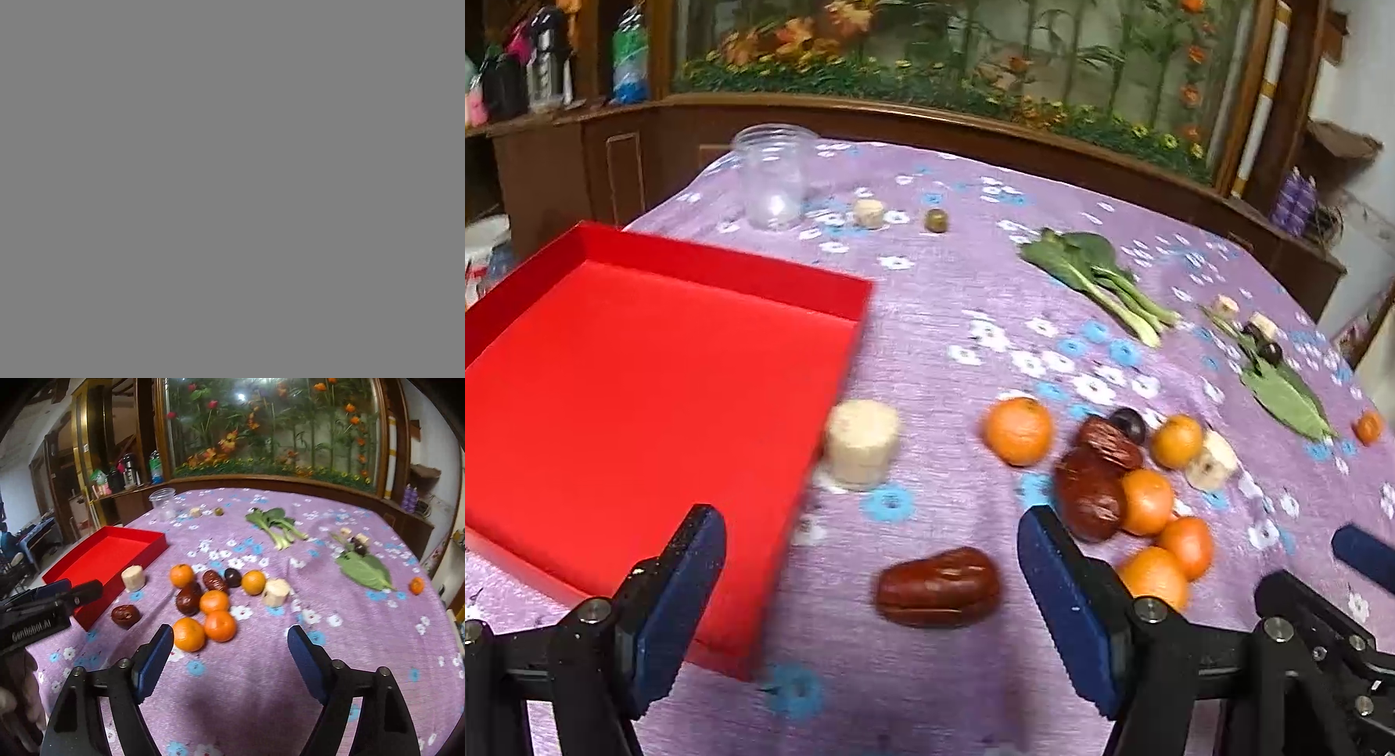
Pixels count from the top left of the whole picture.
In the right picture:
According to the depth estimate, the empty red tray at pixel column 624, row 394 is 21.8 centimetres from the camera.
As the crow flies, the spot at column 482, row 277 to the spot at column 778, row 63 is 126.3 centimetres.
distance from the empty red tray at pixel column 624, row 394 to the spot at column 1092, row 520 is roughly 24.4 centimetres
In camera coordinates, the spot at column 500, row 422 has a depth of 17.6 centimetres.
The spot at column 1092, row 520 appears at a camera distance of 20.6 centimetres.
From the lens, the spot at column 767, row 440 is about 22.3 centimetres away.
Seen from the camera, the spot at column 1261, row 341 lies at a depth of 42.2 centimetres.
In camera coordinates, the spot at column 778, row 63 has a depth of 111.4 centimetres.
